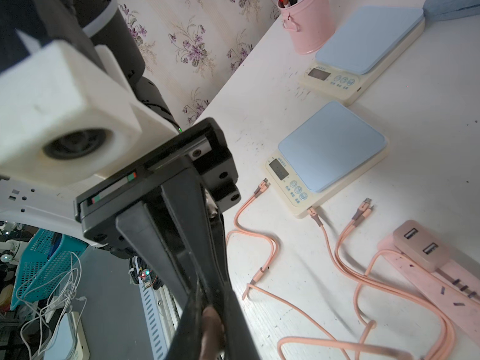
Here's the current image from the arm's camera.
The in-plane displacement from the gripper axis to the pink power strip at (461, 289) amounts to 25.2 centimetres to the right and 9.8 centimetres down.
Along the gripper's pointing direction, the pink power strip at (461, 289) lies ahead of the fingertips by 8.5 centimetres.
